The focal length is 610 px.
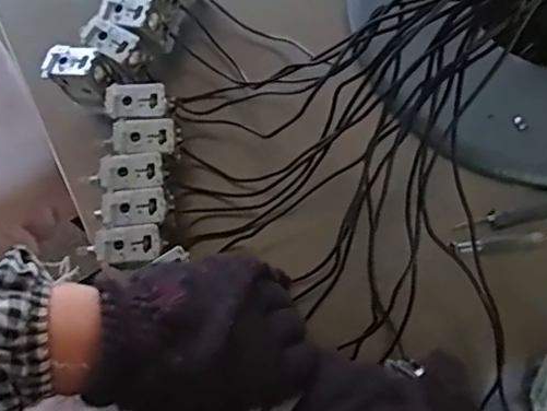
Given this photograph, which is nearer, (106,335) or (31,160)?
(106,335)

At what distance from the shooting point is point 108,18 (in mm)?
425

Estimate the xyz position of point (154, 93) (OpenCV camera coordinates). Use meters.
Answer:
(-0.079, -0.074, 0.403)

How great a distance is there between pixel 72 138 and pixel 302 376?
0.858 feet

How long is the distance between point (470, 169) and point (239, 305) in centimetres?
21.7

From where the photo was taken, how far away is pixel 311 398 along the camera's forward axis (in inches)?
12.80

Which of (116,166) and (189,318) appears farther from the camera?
(116,166)

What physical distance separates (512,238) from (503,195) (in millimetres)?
33

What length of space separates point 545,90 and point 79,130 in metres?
0.354

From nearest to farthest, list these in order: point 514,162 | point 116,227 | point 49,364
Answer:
point 49,364, point 116,227, point 514,162

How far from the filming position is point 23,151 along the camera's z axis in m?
0.732

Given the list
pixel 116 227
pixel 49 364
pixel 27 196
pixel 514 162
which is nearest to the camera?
pixel 49 364

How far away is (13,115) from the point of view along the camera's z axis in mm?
749

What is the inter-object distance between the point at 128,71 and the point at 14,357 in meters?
0.215

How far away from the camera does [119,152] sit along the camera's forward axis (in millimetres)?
393

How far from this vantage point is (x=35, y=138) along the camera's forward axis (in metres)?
0.734

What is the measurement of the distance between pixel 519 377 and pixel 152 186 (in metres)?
0.276

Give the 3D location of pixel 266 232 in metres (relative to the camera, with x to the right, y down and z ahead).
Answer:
(-0.005, 0.021, 0.479)

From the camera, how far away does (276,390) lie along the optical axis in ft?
1.091

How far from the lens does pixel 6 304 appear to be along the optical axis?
11.34 inches

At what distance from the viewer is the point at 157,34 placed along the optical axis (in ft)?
1.430

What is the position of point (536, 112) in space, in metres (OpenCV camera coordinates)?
(0.195, -0.069, 0.450)

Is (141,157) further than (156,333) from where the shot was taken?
Yes
